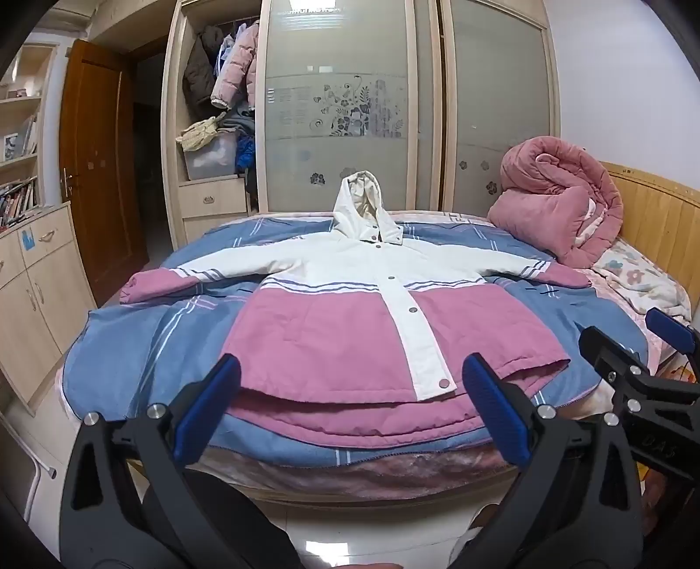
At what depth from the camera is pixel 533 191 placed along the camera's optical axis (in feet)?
3.04

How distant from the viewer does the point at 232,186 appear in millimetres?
1317

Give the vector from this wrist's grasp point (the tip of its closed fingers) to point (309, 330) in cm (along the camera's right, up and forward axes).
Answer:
(-6.3, -4.3, 26.8)

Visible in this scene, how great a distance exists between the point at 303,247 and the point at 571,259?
929mm

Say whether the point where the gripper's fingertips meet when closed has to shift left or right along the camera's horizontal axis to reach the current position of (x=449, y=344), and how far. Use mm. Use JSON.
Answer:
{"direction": "right", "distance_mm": 152}

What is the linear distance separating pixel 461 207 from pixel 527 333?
1.18 metres

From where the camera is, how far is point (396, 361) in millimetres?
364

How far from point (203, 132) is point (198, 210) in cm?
45.9

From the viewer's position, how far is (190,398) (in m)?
0.07

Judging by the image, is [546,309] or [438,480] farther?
[546,309]

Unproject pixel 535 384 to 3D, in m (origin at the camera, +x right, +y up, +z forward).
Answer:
(0.294, -0.169, 0.331)

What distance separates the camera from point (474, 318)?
43.3 centimetres

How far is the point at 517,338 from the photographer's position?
1.221 ft

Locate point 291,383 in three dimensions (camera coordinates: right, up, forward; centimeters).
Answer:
(-7.4, -12.9, 30.7)

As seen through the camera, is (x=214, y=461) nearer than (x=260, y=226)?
Yes

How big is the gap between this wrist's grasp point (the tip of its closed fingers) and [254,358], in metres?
0.25

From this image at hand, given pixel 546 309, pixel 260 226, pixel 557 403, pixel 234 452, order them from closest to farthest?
pixel 234 452, pixel 557 403, pixel 546 309, pixel 260 226

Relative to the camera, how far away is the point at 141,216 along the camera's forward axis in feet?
7.12

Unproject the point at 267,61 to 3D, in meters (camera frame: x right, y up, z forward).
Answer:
(-0.424, 1.098, 0.982)

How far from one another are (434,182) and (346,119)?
0.58 m

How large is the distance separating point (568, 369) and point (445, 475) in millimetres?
281

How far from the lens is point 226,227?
3.221 feet

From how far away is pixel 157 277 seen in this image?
19.99 inches

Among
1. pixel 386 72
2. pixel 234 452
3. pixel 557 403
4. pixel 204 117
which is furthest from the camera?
pixel 204 117

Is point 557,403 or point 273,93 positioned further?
point 273,93

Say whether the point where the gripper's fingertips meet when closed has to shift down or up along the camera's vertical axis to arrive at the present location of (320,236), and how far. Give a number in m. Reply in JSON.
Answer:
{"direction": "up", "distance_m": 0.159}

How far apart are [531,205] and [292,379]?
1094mm
